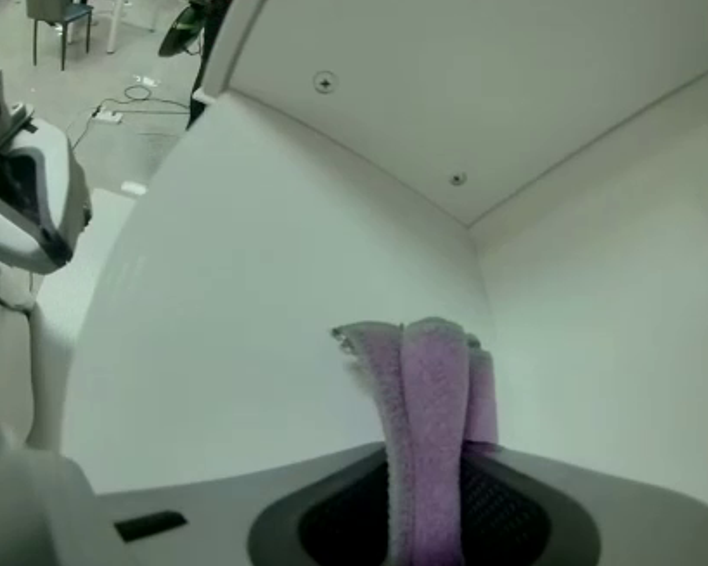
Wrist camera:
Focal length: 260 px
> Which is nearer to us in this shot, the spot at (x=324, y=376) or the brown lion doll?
I can't answer that: there isn't a brown lion doll in the photo.
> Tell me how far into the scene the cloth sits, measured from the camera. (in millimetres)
88 millimeters.
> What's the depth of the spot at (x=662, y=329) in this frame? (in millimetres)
91 millimeters.
